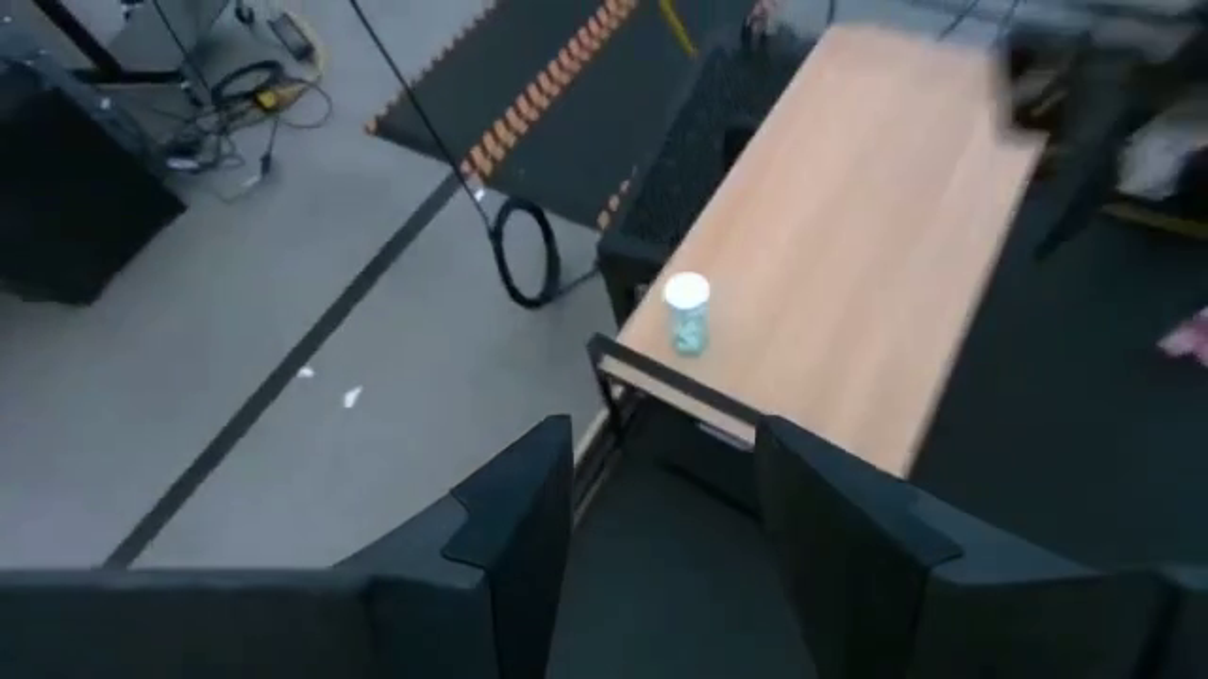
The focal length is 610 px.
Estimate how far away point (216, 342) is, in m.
1.746
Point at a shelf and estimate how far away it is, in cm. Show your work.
Pixel: (869, 246)
Edges: (735, 164), (985, 283)
Size in the image = sqrt((985 - 735)^2 + (283 - 164)^2) = 277 px
Real size ≈ 19.7 cm
Depth = focal length * real size / size in the image = 610 * 19.7 / 277 = 43.4 cm
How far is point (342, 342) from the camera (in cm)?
168.7
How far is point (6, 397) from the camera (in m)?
1.752
